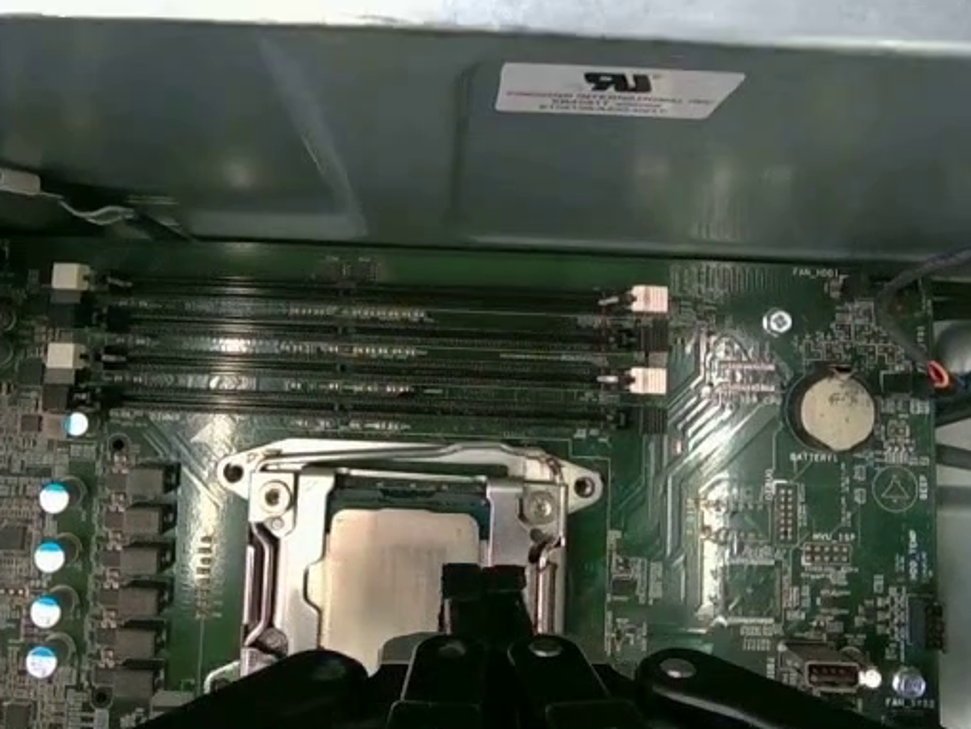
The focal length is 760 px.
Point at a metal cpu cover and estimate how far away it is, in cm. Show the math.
Location: (355, 523)
Opposite edges: (250, 556), (563, 551)
Apparent span = √((563 − 250)² + (556 − 551)²) = 313 px
Physical span ≈ 8.1 cm
Depth = focal length × physical span ÷ apparent span = 760 × 8.1 ÷ 313 = 19.7 cm
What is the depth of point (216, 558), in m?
0.200
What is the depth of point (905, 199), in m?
0.146
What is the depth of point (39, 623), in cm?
19.1
